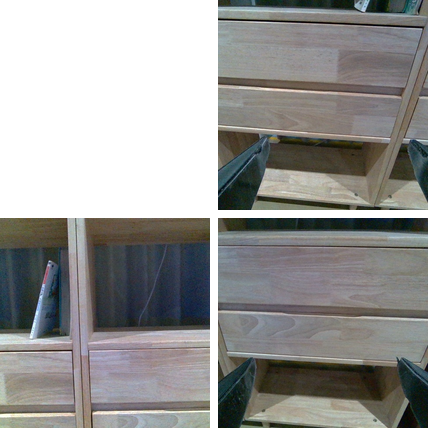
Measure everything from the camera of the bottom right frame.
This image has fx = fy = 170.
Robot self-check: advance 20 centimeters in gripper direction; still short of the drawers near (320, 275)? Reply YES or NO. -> YES
